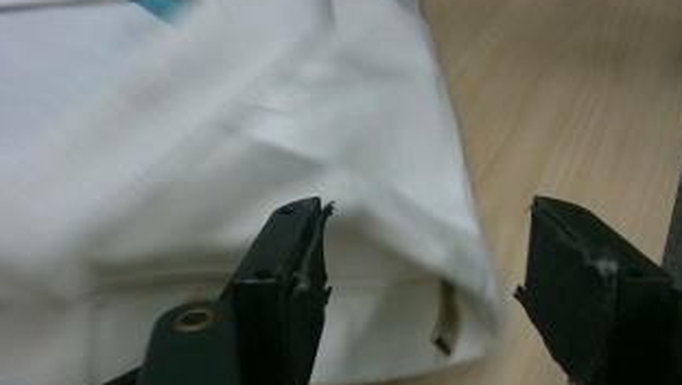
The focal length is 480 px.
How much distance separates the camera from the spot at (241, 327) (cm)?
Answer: Looks like 7.3cm.
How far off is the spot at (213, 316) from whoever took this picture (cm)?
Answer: It's about 7.1cm away.
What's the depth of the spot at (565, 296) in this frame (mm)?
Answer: Close to 79mm.
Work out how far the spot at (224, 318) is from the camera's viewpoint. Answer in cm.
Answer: Somewhere near 7.1cm.
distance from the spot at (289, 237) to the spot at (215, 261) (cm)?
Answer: Roughly 9.3cm in a straight line.
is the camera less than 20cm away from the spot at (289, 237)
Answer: Yes
